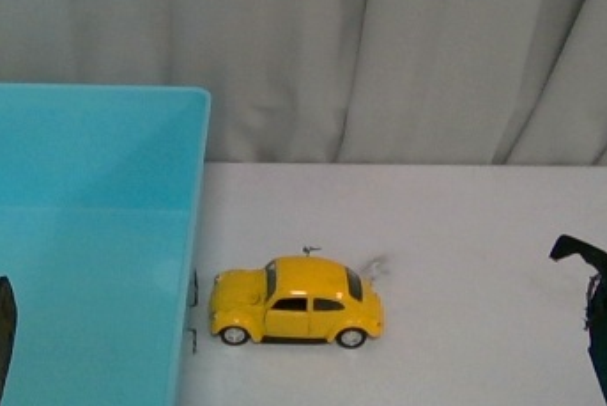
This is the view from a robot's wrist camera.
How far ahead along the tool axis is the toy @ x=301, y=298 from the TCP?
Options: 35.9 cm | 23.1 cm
23.1 cm
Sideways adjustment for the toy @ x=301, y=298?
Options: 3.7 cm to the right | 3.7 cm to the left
3.7 cm to the right
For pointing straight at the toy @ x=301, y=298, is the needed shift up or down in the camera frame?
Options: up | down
down
